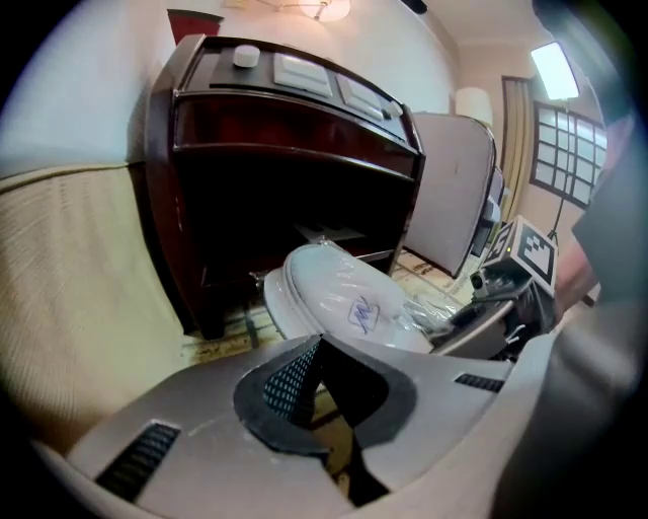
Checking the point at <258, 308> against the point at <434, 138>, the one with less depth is the point at <258, 308>.
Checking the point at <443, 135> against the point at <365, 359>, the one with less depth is the point at <365, 359>.
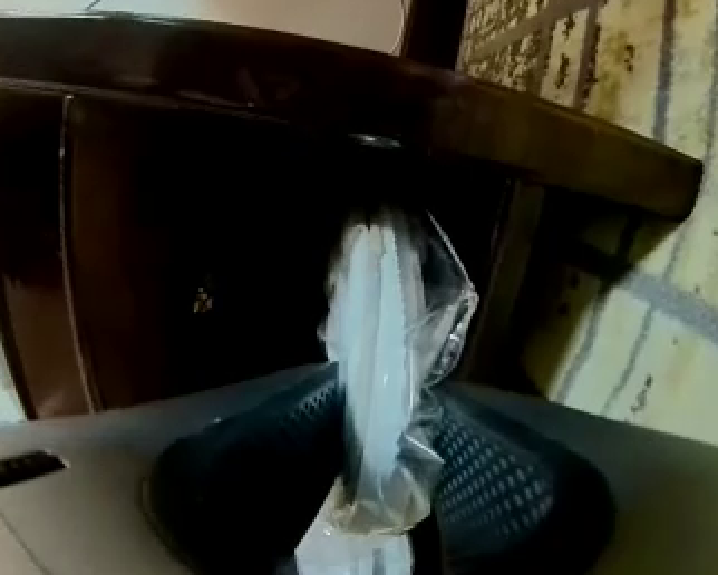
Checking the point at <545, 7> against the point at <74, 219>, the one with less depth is the point at <74, 219>.
